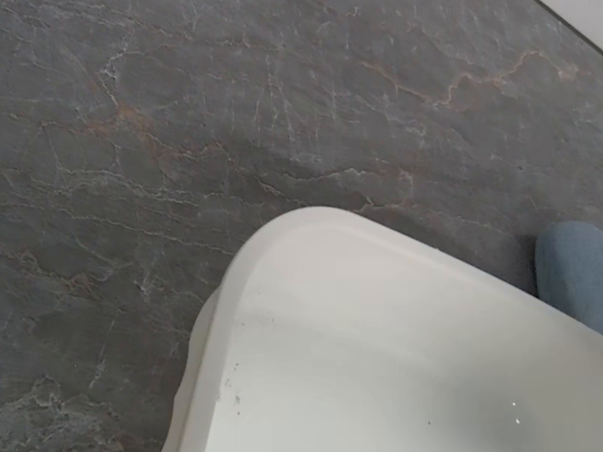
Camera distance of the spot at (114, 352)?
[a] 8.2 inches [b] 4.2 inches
a
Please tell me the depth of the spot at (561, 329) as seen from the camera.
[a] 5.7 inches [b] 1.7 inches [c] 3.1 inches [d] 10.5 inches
d
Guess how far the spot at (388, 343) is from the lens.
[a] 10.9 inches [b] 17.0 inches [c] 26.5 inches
a
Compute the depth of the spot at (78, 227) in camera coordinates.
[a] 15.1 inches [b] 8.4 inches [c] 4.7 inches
b
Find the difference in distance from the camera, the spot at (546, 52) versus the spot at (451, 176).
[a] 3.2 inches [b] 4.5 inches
b
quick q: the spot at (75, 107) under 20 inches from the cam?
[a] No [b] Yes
b
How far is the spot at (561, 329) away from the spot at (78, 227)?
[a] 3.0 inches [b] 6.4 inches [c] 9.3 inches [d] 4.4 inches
c
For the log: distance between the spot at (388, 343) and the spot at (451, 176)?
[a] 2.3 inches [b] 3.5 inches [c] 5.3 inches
c
